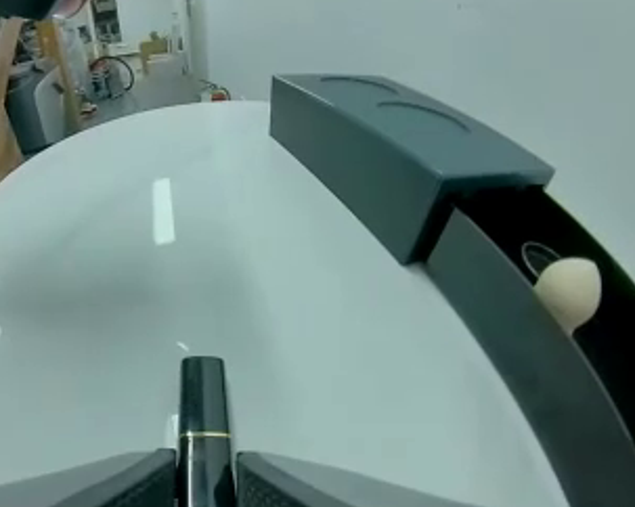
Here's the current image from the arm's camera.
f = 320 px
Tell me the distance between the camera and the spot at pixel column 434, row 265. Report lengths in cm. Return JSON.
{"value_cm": 22.2}
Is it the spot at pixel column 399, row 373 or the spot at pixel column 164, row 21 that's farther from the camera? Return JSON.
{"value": "spot at pixel column 164, row 21"}
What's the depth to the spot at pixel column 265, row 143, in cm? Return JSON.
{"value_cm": 35.7}
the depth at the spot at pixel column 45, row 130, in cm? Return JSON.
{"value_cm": 166.0}
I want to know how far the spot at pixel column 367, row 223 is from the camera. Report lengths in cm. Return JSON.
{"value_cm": 25.5}
